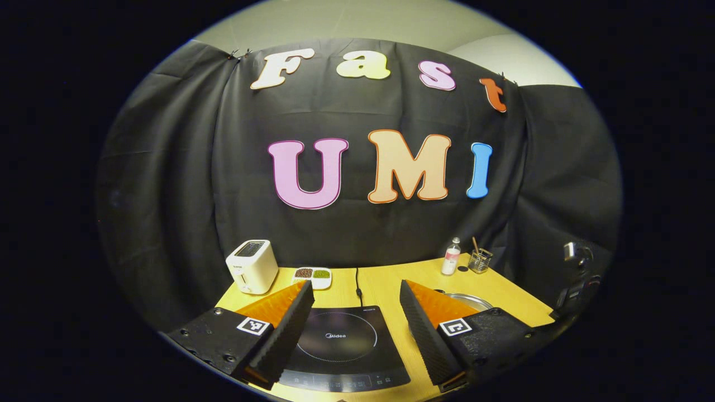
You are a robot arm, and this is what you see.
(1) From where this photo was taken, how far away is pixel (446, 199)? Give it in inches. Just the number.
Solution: 26.4
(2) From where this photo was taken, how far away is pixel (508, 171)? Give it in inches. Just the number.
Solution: 24.8
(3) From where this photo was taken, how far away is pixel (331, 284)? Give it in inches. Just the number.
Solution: 23.0
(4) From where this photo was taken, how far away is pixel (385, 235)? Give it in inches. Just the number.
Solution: 26.5
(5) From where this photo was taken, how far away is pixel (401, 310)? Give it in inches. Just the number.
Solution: 17.4
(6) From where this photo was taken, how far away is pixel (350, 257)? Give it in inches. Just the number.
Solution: 26.7
